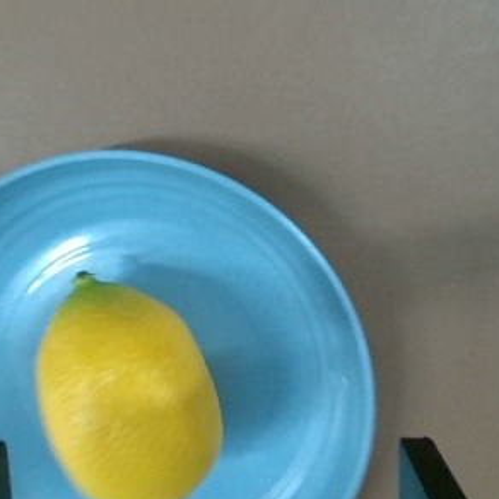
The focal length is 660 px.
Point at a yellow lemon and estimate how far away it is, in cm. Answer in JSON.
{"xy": [127, 392], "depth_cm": 22.4}
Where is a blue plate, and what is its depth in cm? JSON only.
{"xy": [279, 289], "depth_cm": 26.6}
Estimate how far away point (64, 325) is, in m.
0.24
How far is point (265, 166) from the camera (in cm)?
27.1
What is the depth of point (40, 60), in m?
0.27
